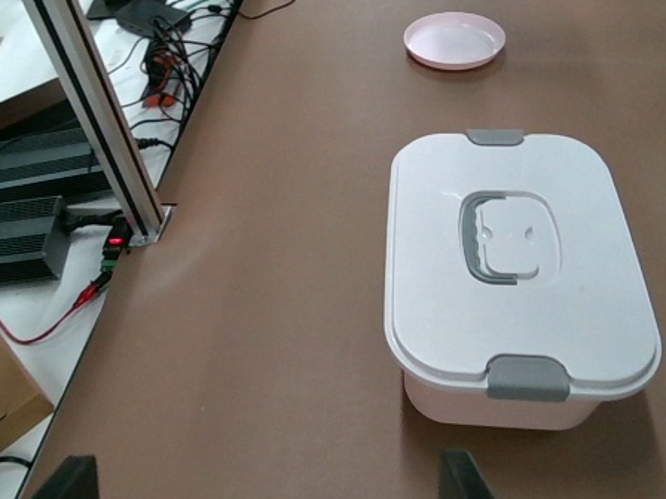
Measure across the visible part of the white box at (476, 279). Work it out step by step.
Actual span ~ 23.5 cm
Endpoints: (387, 279), (642, 279)
Span in pixels = 642 - 387 = 255 px
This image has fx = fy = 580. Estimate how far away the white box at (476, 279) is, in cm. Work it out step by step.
Depth = focal length * actual span / span in pixels = 580 * 23.5 / 255 = 53.5 cm
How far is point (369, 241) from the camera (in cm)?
78.9
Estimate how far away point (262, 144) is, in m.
0.948
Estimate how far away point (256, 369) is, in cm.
67.9
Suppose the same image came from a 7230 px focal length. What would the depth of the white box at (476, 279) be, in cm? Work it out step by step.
Depth = focal length * actual span / span in pixels = 7230 * 23.5 / 255 = 666.3 cm
